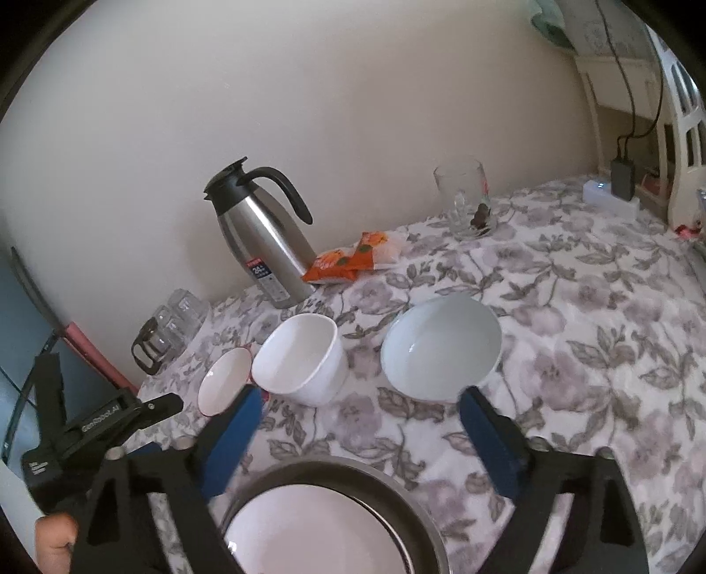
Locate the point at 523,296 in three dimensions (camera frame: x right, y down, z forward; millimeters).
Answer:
(199, -19, 284)

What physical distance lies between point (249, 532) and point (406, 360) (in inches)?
9.76

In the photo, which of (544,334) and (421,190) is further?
(421,190)

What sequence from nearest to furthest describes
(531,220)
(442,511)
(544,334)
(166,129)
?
(442,511), (544,334), (531,220), (166,129)

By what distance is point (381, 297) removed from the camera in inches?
15.83

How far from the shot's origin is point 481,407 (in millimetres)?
92

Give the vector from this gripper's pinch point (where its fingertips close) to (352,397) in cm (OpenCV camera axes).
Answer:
(-0.8, 6.1, 17.1)

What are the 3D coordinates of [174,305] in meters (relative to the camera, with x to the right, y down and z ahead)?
(-0.481, -0.016, 0.596)

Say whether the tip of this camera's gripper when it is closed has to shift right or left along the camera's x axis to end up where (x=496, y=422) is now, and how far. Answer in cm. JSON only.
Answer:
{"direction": "right", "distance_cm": 4.8}

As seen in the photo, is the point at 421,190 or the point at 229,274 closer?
the point at 421,190

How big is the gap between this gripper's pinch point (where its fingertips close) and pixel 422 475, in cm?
14.4

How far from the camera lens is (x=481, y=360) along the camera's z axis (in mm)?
229

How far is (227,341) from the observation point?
1.716 feet

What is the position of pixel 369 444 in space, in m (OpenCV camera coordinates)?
(0.011, 0.133, 0.248)

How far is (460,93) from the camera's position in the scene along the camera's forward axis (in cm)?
36.7

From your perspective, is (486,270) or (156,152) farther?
(156,152)

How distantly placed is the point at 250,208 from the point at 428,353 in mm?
355

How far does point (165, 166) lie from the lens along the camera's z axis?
0.470 meters

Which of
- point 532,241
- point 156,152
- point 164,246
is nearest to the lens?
point 532,241

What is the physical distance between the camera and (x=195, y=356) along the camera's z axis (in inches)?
21.70

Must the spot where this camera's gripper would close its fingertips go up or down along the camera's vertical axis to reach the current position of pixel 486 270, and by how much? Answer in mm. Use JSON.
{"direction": "up", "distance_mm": 93}

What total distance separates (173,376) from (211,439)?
61.9 cm

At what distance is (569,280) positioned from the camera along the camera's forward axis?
0.260 m

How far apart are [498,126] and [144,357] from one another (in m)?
1.008

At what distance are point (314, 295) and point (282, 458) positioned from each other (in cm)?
29.5

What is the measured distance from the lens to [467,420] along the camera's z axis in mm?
102

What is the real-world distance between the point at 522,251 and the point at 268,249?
15.71 inches
